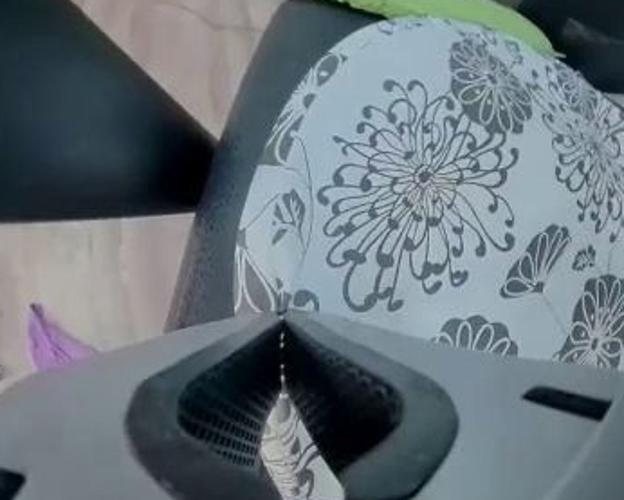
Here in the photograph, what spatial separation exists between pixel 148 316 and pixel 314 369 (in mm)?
644

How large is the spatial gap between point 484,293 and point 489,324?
0.02 metres

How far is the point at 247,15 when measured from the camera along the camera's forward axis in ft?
1.88

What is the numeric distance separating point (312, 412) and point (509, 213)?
0.15 m

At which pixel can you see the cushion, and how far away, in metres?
[464, 194], 0.147 metres

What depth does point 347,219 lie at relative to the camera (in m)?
0.14

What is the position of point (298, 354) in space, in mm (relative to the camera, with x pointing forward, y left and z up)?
(106, 5, -40)

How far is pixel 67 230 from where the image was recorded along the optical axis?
1.872ft

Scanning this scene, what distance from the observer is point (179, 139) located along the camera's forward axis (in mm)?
104

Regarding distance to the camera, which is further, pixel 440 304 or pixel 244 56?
pixel 244 56

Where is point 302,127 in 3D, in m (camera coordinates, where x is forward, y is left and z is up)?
(0.131, 0.004, 0.063)

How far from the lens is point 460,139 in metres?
0.15

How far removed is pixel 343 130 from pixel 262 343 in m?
0.11

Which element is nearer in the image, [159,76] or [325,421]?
[325,421]

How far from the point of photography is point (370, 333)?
98 millimetres

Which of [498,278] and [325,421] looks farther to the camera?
[498,278]

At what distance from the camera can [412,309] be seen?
139 millimetres

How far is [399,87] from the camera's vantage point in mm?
140

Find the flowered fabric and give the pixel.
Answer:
[293,448]
